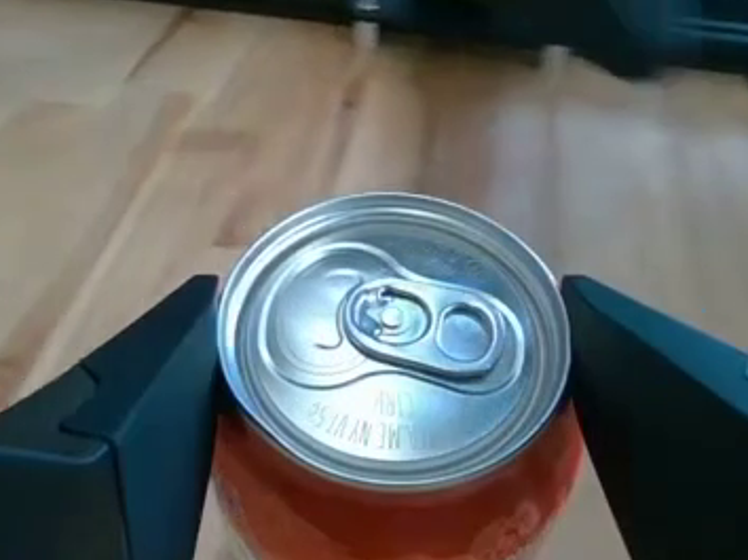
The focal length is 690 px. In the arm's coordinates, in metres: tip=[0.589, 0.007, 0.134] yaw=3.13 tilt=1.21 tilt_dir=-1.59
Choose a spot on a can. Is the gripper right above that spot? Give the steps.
Can: pixel (398, 459)
Spot straight below the gripper: (407, 304)
Error right in the image ~ -0.003 m
Error up in the image ~ -0.027 m
Image right, in the arm's axes = (cos(yaw), sin(yaw)) = (cos(3.13), sin(3.13)) = (-1.000, 0.012)
Image up, in the arm's axes = (-sin(yaw), cos(yaw)) = (-0.012, -1.000)
Move = error right * image right + error up * image up = -0.003 * (-1.000, 0.012) + (-0.027) * (-0.012, -1.000) = (0.003, 0.027) m
Target = tip + move = (0.589, 0.007) + (0.003, 0.027) = (0.592, 0.034) m
Distance to move = sqrt(0.003**2 + 0.027**2) = 0.027 m
Lined up (within 0.02 m)? 0.027 >= 0.02, so no
